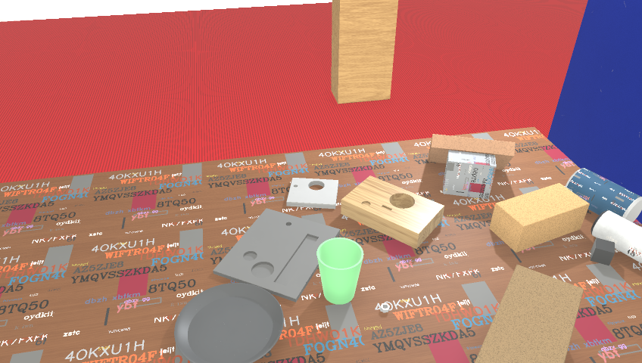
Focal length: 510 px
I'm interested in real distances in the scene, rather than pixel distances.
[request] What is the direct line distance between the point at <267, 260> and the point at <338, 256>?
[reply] 13 centimeters
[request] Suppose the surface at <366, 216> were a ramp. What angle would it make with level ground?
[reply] 90 deg
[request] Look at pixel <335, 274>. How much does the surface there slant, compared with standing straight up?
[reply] 7 deg
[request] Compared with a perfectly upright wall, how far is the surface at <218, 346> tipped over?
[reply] 90 deg
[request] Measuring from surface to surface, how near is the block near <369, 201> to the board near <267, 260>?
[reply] 5 centimeters
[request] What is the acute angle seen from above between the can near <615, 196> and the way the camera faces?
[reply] 34 deg
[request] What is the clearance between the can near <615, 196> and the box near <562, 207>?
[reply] 3 centimeters
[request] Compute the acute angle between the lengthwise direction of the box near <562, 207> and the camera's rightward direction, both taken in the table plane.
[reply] 24 deg
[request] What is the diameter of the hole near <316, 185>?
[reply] 3 centimeters
